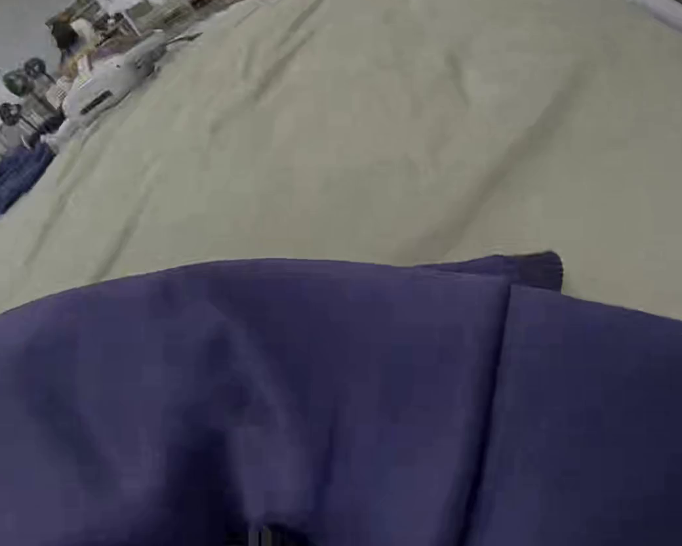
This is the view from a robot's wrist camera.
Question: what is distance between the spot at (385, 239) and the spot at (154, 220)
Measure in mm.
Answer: 167mm

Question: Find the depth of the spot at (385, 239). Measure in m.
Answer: 0.16m

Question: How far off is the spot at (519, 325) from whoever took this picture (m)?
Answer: 0.11m

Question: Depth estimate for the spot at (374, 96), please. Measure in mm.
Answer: 234mm

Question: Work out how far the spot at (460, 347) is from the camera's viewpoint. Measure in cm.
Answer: 11cm

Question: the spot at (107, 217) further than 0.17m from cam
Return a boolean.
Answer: True

